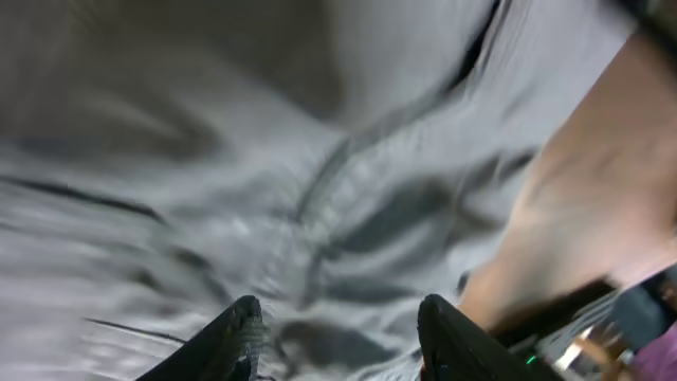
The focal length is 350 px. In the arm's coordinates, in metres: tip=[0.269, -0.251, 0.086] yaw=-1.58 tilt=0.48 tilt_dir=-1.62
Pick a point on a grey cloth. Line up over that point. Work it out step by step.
Grey cloth: at (255, 151)
Going straight down, the gripper lands at: (250, 181)
Offset right in the picture ≈ 0.004 m
Offset up in the picture ≈ 0.015 m
Picture right, in the arm's axes = (cos(yaw), sin(yaw)) = (cos(-1.58), sin(-1.58)) = (-0.009, -1.000)
Picture up, in the arm's axes = (-sin(yaw), cos(yaw)) = (1.000, -0.009)
Move = offset right × picture right + offset up × picture up = 0.004 × (-0.009, -1.000) + 0.015 × (1.000, -0.009) = (0.015, -0.004) m
Target = tip + move = (0.269, -0.251) + (0.015, -0.004) = (0.284, -0.255) m
Distance to move = √(0.015² + (-0.004)²) = 0.016 m
Lined up before moving (within 0.02 m)? 0.016 < 0.02, so yes
